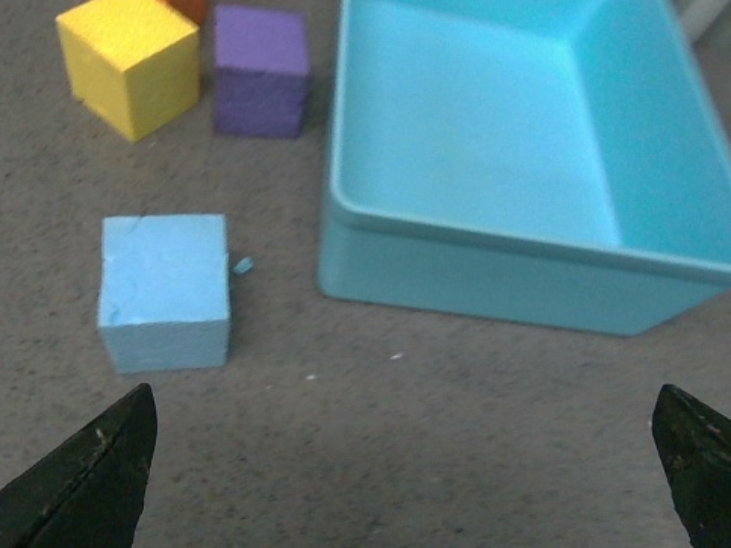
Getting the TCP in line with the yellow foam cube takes 134 millimetres left and 5 millimetres up.
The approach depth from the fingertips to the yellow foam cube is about 290 millimetres.
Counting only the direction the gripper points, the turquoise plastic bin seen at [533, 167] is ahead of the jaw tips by 358 millimetres.
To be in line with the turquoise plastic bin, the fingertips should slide 134 millimetres right.
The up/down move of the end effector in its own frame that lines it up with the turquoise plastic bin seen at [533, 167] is 94 millimetres down.
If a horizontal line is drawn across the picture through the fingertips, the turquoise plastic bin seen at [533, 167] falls above it.
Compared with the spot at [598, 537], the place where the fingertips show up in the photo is higher.
